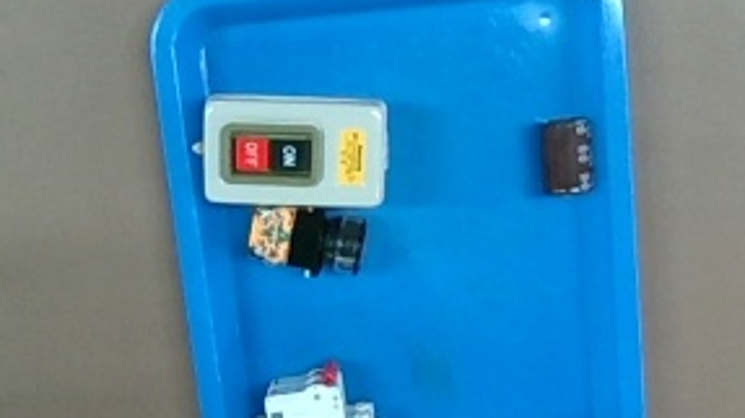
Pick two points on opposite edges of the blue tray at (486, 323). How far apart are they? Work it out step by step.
Physical size ~ 25.8 cm
Edge pixels: (184, 265), (633, 220)
Apparent size = sqrt((633 - 184)**2 + (265 - 220)**2) = 451 px
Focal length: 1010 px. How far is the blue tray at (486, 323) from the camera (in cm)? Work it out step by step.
Distance from the camera = focal length * physical size / apparent size = 1010 * 25.8 / 451 = 57.8 cm
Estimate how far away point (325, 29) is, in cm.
57.9
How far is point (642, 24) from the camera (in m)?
0.581
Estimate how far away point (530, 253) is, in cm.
60.7
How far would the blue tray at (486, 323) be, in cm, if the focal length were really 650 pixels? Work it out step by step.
Distance from the camera = focal length * physical size / apparent size = 650 * 25.8 / 451 = 37.2 cm
